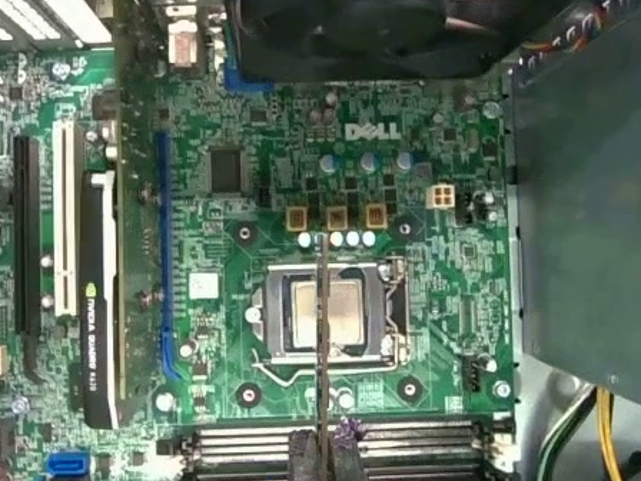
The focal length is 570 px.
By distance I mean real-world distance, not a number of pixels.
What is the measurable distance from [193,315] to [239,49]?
0.425ft

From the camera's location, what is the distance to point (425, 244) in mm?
271

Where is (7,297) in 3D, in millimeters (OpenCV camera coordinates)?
(-145, 26, 254)

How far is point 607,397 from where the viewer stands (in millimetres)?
257

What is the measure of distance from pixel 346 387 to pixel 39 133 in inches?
7.35

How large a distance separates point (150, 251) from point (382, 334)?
4.35 inches

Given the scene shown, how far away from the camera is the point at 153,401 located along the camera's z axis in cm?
25.9

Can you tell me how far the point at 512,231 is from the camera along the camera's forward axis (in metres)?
0.28

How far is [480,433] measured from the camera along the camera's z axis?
10.52 inches

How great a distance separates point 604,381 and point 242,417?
0.15 meters

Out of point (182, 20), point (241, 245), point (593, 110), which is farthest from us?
point (241, 245)

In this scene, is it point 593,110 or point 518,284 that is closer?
point 593,110

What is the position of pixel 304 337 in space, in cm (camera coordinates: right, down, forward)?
(-0.8, 4.4, 26.1)

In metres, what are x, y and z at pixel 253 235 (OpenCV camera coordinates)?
(-0.031, -0.002, 0.265)

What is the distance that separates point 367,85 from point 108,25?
4.78 inches

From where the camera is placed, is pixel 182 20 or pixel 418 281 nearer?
pixel 182 20

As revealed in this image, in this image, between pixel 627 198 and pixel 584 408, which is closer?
pixel 627 198

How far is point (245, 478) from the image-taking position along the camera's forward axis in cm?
26.0

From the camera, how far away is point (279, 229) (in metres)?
0.27

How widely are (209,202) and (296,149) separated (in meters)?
0.05

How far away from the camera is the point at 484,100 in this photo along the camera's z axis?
0.28 m

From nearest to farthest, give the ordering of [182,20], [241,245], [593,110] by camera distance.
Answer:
[593,110]
[182,20]
[241,245]

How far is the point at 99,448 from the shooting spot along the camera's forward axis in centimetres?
25.7
